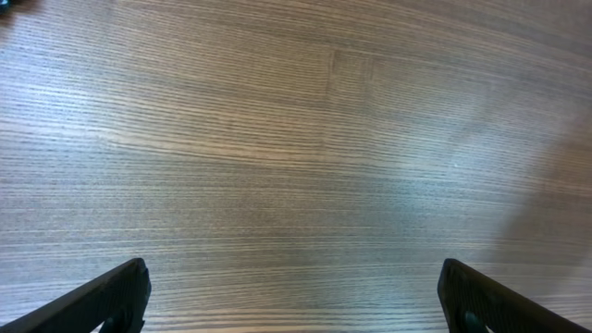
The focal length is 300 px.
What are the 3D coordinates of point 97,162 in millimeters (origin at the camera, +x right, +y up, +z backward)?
(-138, 4, -207)

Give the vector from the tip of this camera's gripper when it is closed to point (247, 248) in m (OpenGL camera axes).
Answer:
(-0.038, -0.031, -0.145)

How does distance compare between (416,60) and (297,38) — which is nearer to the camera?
(297,38)

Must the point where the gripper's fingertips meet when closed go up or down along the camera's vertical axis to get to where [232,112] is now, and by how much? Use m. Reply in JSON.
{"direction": "up", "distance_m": 0.076}

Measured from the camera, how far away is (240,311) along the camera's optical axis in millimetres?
243

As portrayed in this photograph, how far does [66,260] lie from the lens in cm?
20.6

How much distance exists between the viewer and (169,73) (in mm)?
215

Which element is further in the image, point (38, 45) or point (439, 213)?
point (439, 213)

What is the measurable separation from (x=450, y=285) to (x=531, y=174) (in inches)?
12.21

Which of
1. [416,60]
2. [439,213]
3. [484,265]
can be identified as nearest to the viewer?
[416,60]

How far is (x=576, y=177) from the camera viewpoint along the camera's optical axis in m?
0.338

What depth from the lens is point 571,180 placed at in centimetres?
33.6

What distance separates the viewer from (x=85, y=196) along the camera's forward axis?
0.207m

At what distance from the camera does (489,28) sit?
28.8 centimetres

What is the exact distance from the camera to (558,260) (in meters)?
0.340

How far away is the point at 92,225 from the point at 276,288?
0.477 feet

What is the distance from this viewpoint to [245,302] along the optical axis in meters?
0.244

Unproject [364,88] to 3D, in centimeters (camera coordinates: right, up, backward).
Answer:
(5.9, 6.8, -25.7)

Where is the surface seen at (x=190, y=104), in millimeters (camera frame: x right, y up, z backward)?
(-78, 46, -220)

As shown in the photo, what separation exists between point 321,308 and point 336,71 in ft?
0.670

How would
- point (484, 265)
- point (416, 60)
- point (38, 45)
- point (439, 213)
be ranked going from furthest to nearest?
1. point (484, 265)
2. point (439, 213)
3. point (416, 60)
4. point (38, 45)

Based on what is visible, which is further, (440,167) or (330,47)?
(440,167)

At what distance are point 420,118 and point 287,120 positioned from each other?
0.126 meters

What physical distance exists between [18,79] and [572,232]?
0.536 m

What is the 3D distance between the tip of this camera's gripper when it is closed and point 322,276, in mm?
178

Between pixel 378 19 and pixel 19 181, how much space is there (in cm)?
29.3

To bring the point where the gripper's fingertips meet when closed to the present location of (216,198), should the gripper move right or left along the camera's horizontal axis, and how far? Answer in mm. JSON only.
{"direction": "left", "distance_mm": 60}
